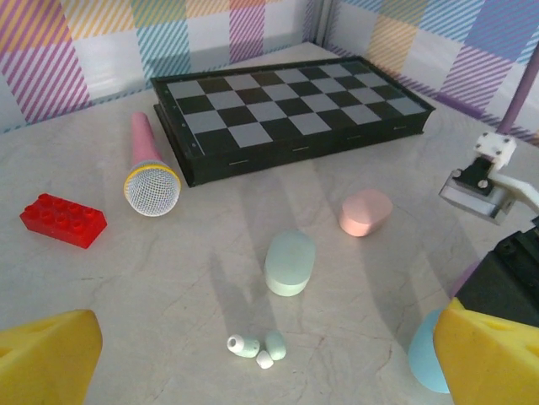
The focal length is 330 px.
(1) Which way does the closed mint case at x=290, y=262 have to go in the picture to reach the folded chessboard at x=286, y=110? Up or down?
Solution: Up
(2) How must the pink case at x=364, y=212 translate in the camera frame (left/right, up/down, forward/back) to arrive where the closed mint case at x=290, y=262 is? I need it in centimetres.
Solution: Left 7.7 centimetres, down 4.1 centimetres, back 5.0 centimetres
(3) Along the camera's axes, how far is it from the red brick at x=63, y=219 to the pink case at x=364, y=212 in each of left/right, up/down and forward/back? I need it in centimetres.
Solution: Right 27.7 centimetres, up 0.6 centimetres, forward 3.9 centimetres
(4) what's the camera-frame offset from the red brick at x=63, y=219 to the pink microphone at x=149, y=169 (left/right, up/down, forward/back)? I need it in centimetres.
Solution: Right 7.1 centimetres, up 4.6 centimetres, forward 1.5 centimetres
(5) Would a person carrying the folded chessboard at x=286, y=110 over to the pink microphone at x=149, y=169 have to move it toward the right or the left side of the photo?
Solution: Left
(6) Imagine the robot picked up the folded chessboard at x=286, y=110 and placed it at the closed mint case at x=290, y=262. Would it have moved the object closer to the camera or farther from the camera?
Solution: Closer
